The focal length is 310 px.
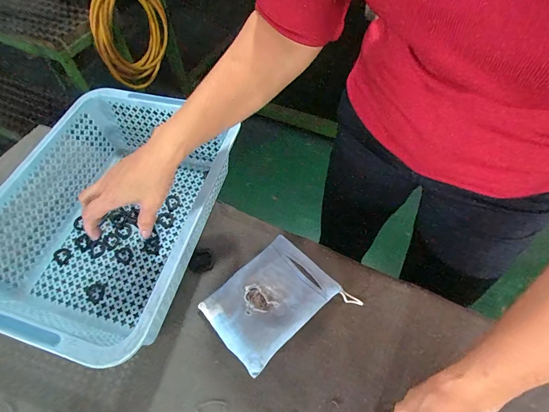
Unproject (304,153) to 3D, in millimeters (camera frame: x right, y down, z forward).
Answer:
(57, -106, 627)

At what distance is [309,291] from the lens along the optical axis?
41.7cm

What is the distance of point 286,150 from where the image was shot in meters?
0.614

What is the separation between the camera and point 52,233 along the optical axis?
0.475 m

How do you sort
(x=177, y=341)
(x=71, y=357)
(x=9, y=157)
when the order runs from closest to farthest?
(x=71, y=357) < (x=177, y=341) < (x=9, y=157)

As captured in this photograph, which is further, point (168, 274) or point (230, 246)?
point (230, 246)

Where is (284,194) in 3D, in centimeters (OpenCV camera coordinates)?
(1.8, -2.4, 63.6)

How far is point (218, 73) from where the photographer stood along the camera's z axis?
1.110 feet

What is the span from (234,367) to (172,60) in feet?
5.317

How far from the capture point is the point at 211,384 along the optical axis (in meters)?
0.384

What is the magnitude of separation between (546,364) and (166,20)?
170.3 centimetres

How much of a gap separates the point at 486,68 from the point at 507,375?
0.250 m

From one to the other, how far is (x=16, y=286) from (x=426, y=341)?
58.0cm

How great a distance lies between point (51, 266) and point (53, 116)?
1.100 metres

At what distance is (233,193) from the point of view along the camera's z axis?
58.8 centimetres

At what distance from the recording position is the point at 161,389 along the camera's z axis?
380 millimetres

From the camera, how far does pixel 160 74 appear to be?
60.21 inches

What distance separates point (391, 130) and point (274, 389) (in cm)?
35.5

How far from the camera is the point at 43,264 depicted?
0.458 metres

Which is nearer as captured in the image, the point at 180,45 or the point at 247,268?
the point at 247,268

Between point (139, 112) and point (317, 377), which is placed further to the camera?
point (139, 112)

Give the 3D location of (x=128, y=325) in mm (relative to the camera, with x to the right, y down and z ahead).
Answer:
(-206, 167, 416)

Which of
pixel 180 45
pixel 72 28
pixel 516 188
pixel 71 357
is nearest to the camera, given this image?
pixel 71 357
